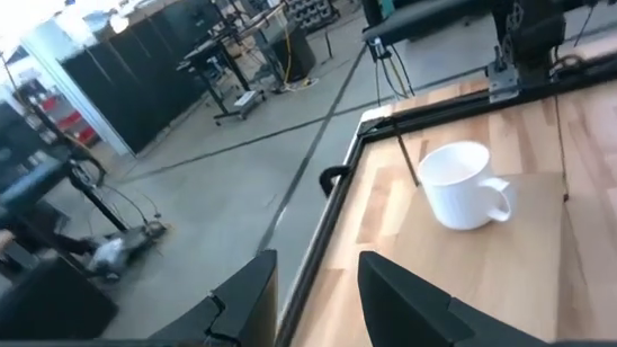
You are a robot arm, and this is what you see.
Suppose the picture is rotated 180 degrees. Which side of the gripper would the handle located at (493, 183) then be on, left or right? -> Left.
If the photo were rotated a quarter turn counterclockwise, would the handle end up nearer the bottom or top? -> Top.
